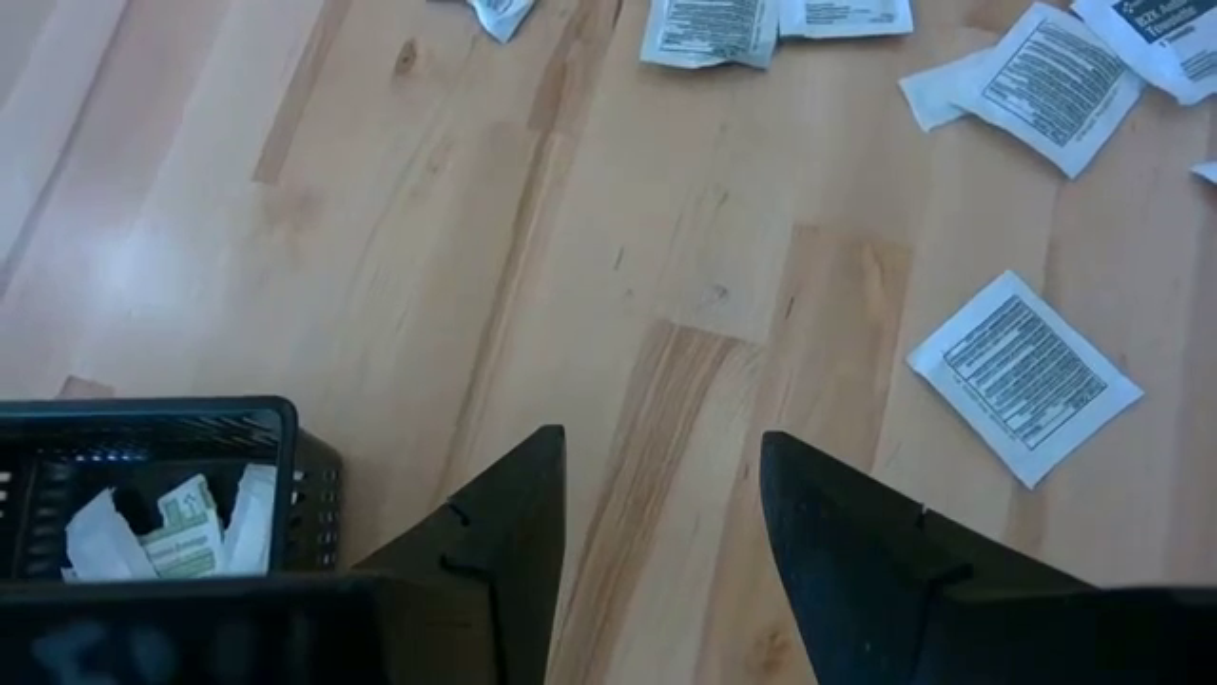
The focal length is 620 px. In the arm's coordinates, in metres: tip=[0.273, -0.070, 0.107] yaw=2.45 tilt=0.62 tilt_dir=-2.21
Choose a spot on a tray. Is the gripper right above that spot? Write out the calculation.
Tray: pixel (154, 484)
Going straight down, the gripper lands at: (658, 487)
Error right in the picture ≈ -0.186 m
Error up in the picture ≈ 0.002 m
Picture right, in the arm's axes = (cos(yaw), sin(yaw)) = (cos(2.45), sin(2.45)) = (-0.770, 0.638)
Picture up, in the arm's axes = (-sin(yaw), cos(yaw)) = (-0.638, -0.770)
Move = error right * picture right + error up * picture up = -0.186 * (-0.770, 0.638) + 0.002 * (-0.638, -0.770) = (0.142, -0.120) m
Target = tip + move = (0.273, -0.070) + (0.142, -0.120) = (0.415, -0.190) m
Length of the move = sqrt(0.142^2 + (-0.120)^2) = 0.186 m
Lined up (within 0.02 m)? 0.186 >= 0.02, so no
